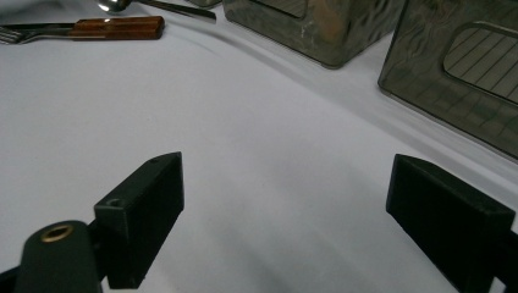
Turned upside down by a half turn, would the image show the brown riveted wooden handle in its left half? Answer: No
Would lifting the brown riveted wooden handle straight up in the picture leave it on the left side of the image? Answer: Yes
